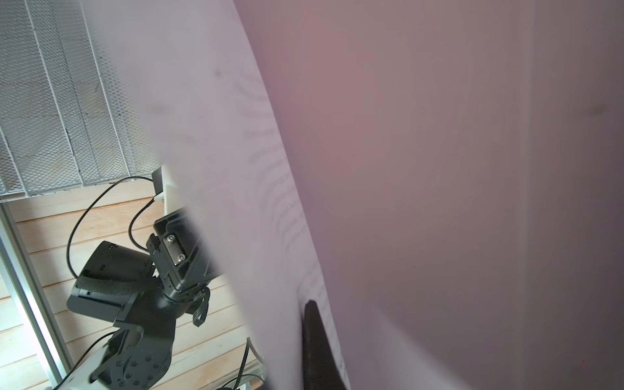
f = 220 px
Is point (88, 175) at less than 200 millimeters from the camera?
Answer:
no
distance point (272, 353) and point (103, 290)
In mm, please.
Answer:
267 millimeters
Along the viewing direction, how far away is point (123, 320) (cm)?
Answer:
25.0 centimeters
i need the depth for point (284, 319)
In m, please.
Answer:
0.084 meters
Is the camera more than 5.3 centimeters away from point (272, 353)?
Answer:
yes
